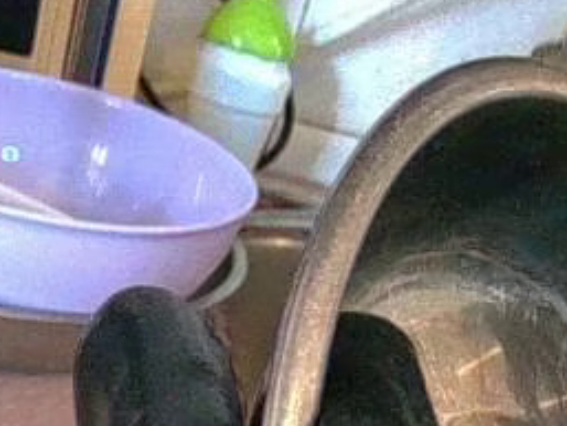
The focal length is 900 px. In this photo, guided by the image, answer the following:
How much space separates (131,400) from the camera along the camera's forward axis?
0.08 m

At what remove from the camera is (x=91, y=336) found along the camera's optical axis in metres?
0.10

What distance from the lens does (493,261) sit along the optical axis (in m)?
0.17

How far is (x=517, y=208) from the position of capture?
0.17 metres

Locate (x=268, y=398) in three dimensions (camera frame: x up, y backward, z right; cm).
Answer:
(-1.6, -7.4, -0.1)

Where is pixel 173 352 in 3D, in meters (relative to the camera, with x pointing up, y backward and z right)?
(-0.014, -0.086, -0.011)

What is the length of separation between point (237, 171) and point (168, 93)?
0.24m

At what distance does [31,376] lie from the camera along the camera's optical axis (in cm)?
27.2

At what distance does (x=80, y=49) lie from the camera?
39.5cm

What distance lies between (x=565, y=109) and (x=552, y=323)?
53 millimetres

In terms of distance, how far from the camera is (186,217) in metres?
0.33

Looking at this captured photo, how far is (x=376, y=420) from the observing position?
7.4 centimetres

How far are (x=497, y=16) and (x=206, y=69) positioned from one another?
0.710ft

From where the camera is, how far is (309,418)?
73 millimetres

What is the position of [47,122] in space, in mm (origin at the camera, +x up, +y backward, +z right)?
(35, -341, -91)
